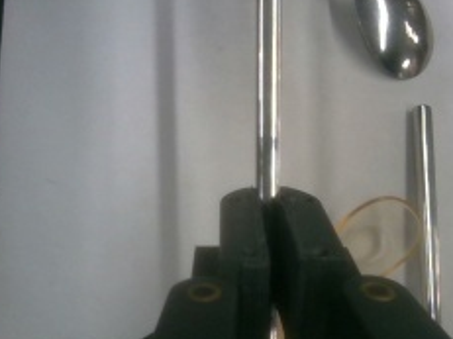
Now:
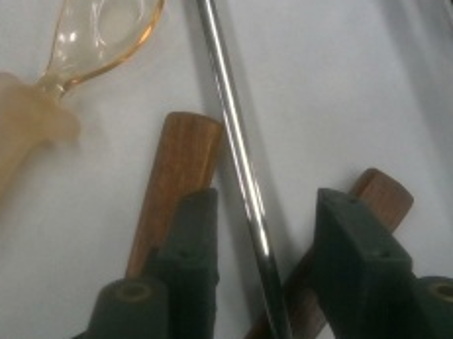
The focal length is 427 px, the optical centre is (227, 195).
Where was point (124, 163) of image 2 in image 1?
out of view
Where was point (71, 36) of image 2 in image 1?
hidden
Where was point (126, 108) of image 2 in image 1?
hidden
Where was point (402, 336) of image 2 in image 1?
on the gripper
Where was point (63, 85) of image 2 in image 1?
hidden
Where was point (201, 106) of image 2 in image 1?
hidden
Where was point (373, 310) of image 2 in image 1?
on the gripper
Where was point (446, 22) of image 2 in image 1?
out of view
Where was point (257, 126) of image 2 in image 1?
out of view
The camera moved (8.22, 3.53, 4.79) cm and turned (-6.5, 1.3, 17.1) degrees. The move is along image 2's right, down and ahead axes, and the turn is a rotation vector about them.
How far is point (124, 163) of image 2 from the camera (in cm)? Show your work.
Match in image 1: out of view, so can't triangulate
Depth ≈ 12.1 cm
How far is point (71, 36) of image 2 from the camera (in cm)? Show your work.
Match in image 1: hidden, so can't triangulate
Depth ≈ 12.1 cm
